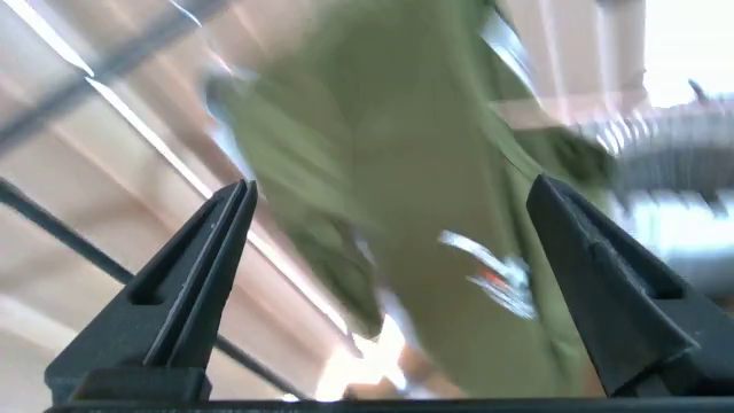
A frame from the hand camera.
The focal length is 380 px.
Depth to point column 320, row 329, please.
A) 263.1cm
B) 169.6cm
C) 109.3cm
C) 109.3cm
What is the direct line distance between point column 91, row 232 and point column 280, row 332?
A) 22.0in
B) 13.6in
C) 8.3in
A) 22.0in
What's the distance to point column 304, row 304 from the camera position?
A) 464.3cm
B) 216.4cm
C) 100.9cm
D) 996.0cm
C) 100.9cm
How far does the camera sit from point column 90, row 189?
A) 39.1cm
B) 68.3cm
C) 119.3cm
B) 68.3cm
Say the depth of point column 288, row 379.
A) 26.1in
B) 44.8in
B) 44.8in
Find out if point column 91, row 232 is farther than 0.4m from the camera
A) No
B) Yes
B) Yes
